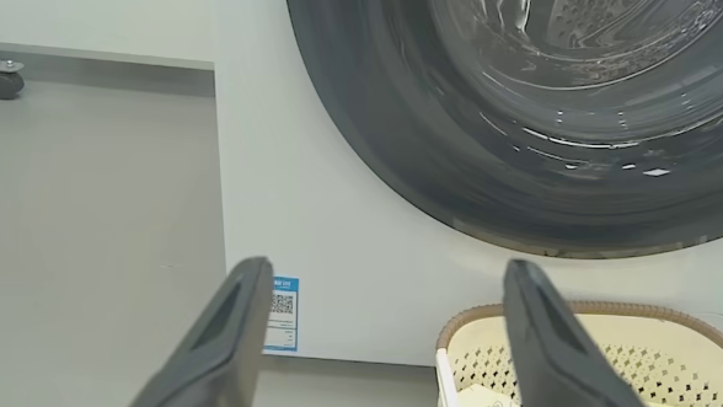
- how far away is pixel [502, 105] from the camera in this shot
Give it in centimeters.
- Around 46.7 centimeters
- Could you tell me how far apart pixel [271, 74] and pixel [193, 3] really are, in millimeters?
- Around 691 millimeters
